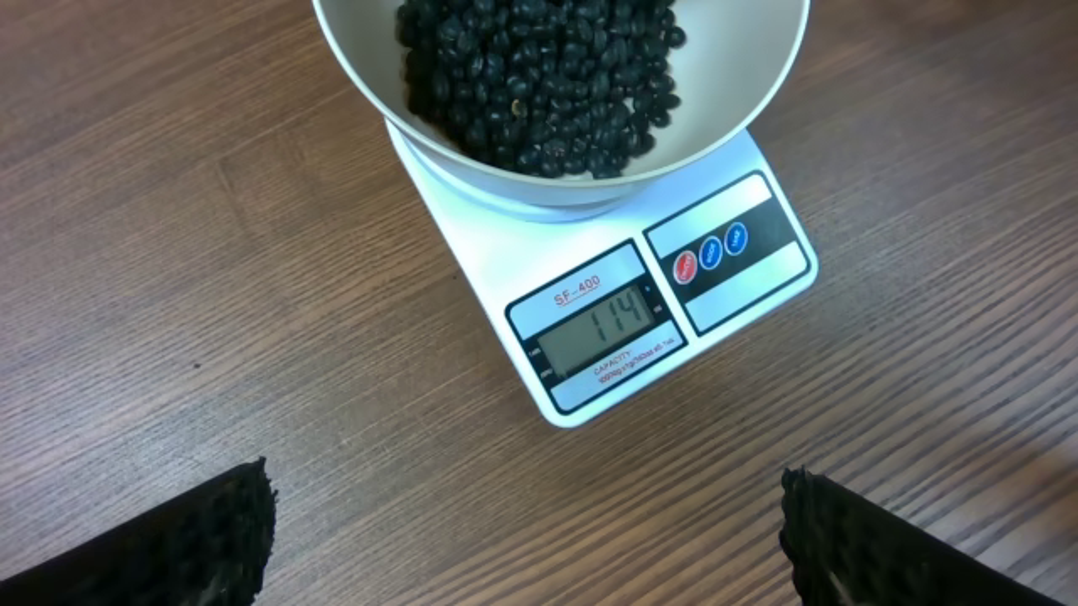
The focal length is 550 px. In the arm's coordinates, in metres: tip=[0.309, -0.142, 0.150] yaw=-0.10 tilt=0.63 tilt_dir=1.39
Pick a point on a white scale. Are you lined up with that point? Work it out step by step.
White scale: pixel (615, 288)
Where the gripper would land if lowered vertically: (519, 435)
Gap right in the picture ≈ 0.042 m
Gap up in the picture ≈ 0.066 m
Picture right, in the arm's axes = (cos(yaw), sin(yaw)) = (cos(-0.10), sin(-0.10)) = (0.995, -0.100)
Picture up, in the arm's axes = (-sin(yaw), cos(yaw)) = (0.100, 0.995)
Move = gap right * picture right + gap up * picture up = 0.042 * (0.995, -0.100) + 0.066 * (0.100, 0.995) = (0.048, 0.061) m
Goal = tip + move = (0.309, -0.142) + (0.048, 0.061) = (0.357, -0.081) m
Distance to move = sqrt(0.048^2 + 0.061^2) = 0.078 m
Lined up (within 0.02 m)? 0.078 >= 0.02, so no
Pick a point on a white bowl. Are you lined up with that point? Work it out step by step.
White bowl: pixel (731, 64)
Where the gripper would land if lowered vertically: (519, 435)
Gap right in the picture ≈ 0.080 m
Gap up in the picture ≈ 0.148 m
Picture right, in the arm's axes = (cos(yaw), sin(yaw)) = (cos(-0.10), sin(-0.10)) = (0.995, -0.100)
Picture up, in the arm's axes = (-sin(yaw), cos(yaw)) = (0.100, 0.995)
Move = gap right * picture right + gap up * picture up = 0.080 * (0.995, -0.100) + 0.148 * (0.100, 0.995) = (0.094, 0.139) m
Goal = tip + move = (0.309, -0.142) + (0.094, 0.139) = (0.403, -0.003) m
Distance to move = sqrt(0.094^2 + 0.139^2) = 0.168 m
Lined up (within 0.02 m)? 0.168 >= 0.02, so no
